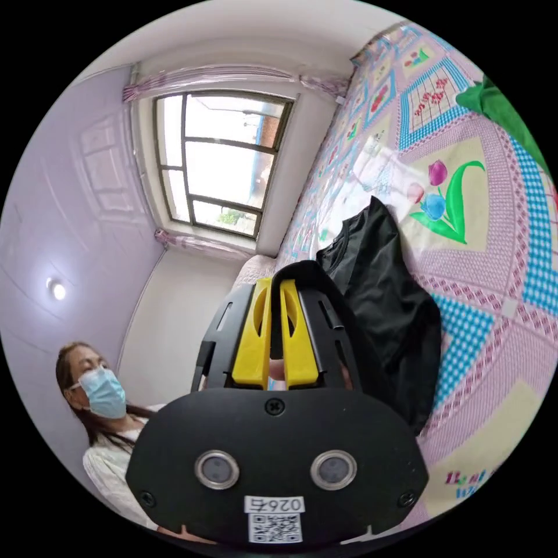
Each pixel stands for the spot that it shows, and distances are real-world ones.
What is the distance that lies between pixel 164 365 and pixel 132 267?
195.2 cm

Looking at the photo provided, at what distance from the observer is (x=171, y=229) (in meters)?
2.808

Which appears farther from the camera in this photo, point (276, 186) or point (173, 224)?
point (173, 224)

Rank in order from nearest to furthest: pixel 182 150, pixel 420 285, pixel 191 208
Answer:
pixel 420 285 < pixel 182 150 < pixel 191 208

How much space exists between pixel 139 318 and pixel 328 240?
371.9 centimetres

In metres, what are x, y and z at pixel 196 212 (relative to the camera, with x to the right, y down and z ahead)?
(-1.586, -1.361, 2.747)

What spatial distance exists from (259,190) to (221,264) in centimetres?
177.4

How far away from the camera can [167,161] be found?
6.015ft

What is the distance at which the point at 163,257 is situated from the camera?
3156mm

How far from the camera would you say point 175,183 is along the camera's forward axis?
2.222m

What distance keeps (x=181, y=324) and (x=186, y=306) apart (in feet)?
1.265

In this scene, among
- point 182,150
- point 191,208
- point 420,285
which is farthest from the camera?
point 191,208

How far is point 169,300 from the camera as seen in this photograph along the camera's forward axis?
2887mm

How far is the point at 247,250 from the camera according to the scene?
10.210ft

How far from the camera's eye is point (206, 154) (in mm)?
1805

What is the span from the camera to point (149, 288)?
2.845m

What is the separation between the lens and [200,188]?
2.303 meters

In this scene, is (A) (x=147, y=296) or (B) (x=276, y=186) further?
(A) (x=147, y=296)

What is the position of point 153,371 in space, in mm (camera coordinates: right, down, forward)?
(-2440, 1710, 2338)

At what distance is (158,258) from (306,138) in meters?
3.642

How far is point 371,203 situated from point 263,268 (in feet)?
8.344

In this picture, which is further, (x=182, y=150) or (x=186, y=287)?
(x=186, y=287)

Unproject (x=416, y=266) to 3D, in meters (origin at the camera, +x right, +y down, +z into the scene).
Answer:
(0.259, -0.031, 0.241)
